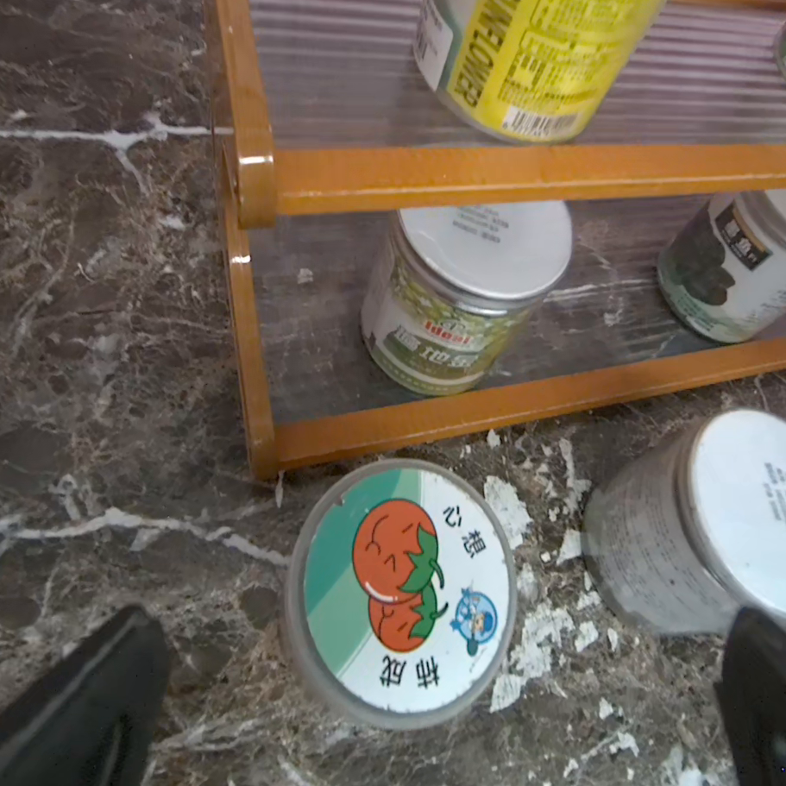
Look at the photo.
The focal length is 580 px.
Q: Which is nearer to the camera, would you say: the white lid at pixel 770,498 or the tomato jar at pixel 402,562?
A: The tomato jar
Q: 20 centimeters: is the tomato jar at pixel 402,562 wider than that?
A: No
